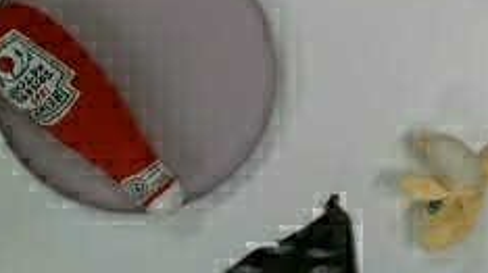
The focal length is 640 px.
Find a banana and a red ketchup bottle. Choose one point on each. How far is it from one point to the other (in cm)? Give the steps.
Banana: pixel (457, 188), depth ≈ 56.2 cm
Red ketchup bottle: pixel (76, 105), depth ≈ 49.6 cm
Gap across the image ≈ 31.7 cm
Depth gap = 56.2 - 49.6 = 6.6 cm
Straight-line distance = √(gap across the image² + depth gap²) = √(31.7² + 6.6²) = 32.4 cm
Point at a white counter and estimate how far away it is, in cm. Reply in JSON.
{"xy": [384, 1], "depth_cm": 56.8}
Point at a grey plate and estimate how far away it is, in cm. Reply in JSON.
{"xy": [176, 21], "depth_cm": 55.4}
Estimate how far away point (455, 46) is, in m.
0.57
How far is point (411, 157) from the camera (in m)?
0.57
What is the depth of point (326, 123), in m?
0.56
